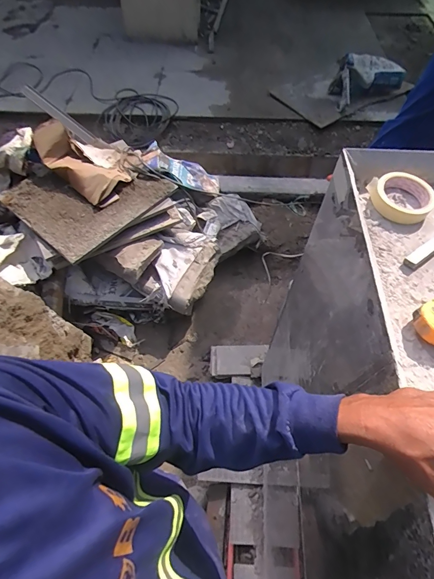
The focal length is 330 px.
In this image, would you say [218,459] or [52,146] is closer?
[218,459]

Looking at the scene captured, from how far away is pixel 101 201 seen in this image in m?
1.491

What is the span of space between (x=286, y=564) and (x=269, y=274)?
1245 millimetres

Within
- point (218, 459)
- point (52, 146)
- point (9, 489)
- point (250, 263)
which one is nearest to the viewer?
point (9, 489)

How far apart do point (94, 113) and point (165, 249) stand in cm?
145.5

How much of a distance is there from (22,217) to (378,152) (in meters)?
1.434

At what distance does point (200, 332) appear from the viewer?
163.7 cm

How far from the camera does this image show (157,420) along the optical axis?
360 millimetres

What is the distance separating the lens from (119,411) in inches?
12.97

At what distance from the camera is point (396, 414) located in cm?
30.4

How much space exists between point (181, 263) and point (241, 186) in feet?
2.177

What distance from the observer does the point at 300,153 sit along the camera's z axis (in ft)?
7.332

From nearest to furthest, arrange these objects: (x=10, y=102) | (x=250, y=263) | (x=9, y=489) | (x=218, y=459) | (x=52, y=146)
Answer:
1. (x=9, y=489)
2. (x=218, y=459)
3. (x=52, y=146)
4. (x=250, y=263)
5. (x=10, y=102)

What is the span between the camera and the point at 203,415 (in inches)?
14.90

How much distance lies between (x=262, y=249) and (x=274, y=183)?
0.421 meters

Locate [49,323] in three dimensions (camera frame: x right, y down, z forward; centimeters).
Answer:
(-66.6, 13.6, 133.4)

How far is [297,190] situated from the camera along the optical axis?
1950 mm

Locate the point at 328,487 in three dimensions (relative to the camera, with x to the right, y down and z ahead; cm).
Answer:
(40.4, 72.1, 121.7)

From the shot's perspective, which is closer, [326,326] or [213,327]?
[326,326]

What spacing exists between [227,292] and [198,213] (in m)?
0.456

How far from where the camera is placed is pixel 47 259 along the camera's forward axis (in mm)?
1394

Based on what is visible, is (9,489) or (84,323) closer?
(9,489)

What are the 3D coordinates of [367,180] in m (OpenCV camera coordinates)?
(0.263, -0.191, 0.585)
